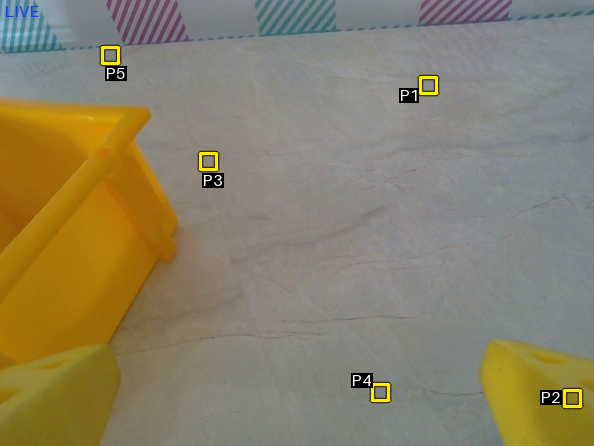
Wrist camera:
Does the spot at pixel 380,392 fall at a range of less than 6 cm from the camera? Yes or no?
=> no
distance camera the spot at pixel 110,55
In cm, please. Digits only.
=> 40.7
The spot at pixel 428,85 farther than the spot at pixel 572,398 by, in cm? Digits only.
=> 23.0
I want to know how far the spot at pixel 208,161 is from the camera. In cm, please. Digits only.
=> 26.4
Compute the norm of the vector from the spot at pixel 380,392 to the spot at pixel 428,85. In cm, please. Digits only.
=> 24.4
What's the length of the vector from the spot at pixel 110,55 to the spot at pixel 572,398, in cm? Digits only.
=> 48.0
